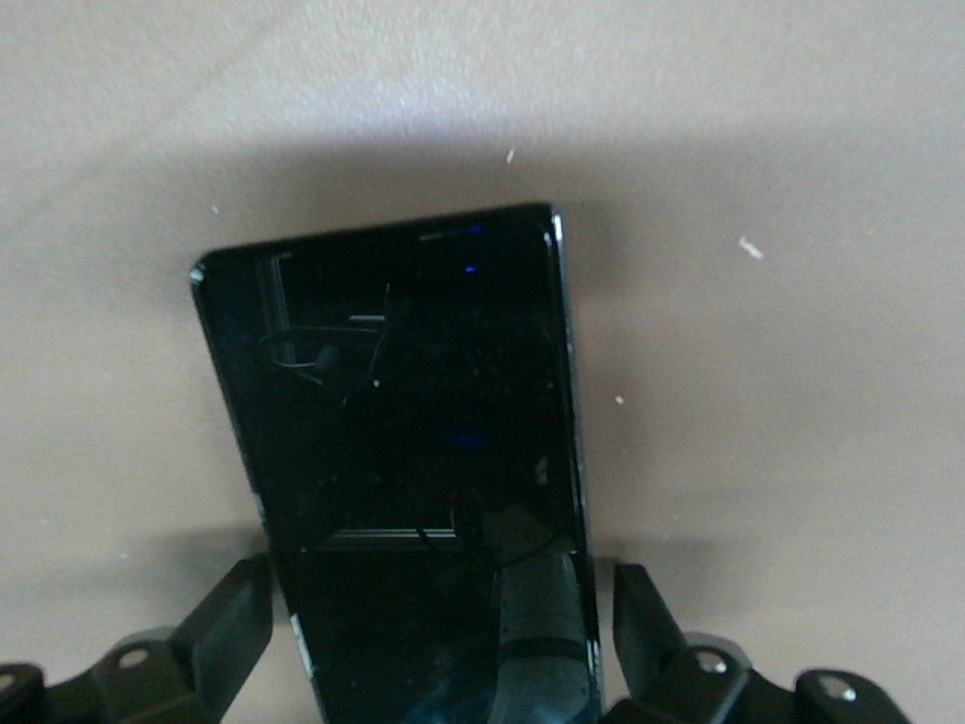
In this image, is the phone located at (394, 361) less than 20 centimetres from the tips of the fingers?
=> yep
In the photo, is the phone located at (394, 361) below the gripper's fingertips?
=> nope
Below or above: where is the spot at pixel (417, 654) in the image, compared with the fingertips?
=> below
